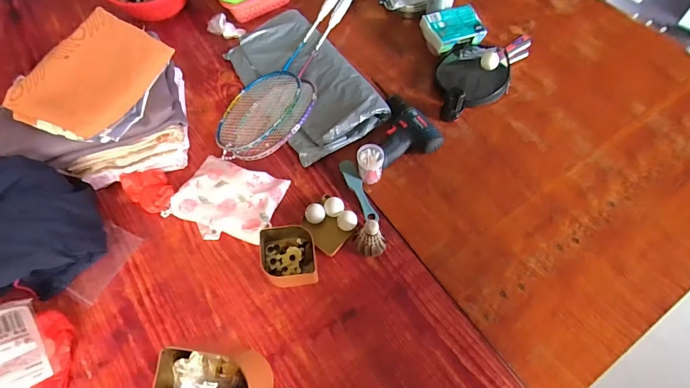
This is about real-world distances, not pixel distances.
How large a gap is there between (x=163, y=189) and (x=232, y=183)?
0.15 m

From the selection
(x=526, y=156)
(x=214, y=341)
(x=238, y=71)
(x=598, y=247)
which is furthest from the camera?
(x=238, y=71)

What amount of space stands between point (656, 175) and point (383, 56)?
26.10 inches

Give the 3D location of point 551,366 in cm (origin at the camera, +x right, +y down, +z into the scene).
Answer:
(34.5, 28.8, 64.6)

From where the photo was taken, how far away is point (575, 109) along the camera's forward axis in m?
0.90

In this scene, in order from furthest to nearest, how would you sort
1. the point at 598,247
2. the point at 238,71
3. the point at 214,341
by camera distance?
the point at 238,71 > the point at 598,247 > the point at 214,341

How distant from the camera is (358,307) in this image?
699 millimetres

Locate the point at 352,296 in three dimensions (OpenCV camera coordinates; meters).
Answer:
(0.014, 0.187, 0.708)

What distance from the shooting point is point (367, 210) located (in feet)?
2.57

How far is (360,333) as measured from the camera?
2.237 feet

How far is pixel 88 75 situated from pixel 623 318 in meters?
1.07

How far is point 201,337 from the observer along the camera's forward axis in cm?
67.8

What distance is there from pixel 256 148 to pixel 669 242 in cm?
82.5

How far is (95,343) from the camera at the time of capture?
0.67m

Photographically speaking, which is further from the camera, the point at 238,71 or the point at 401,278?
the point at 238,71

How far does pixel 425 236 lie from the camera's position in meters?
0.76

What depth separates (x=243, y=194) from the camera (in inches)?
30.73

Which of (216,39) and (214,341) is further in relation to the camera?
(216,39)

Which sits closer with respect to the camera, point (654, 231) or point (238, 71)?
point (654, 231)

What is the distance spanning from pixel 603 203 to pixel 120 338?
944 millimetres

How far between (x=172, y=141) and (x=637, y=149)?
38.65 inches

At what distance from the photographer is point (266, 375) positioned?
0.40 meters

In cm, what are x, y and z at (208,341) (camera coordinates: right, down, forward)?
(-23.7, 25.7, 67.5)
